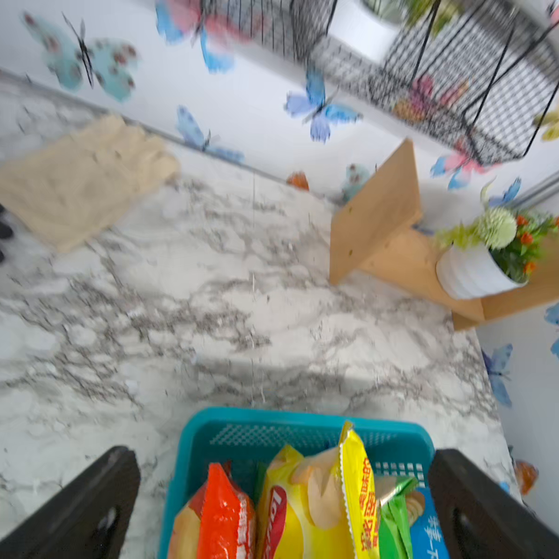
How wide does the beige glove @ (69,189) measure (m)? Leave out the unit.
0.144
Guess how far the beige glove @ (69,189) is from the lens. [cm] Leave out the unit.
44.2
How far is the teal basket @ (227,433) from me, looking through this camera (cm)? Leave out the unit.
36.9
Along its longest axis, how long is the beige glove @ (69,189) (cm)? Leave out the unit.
23.7
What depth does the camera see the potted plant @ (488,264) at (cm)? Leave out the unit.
54.8
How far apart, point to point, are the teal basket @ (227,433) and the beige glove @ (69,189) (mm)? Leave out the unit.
382
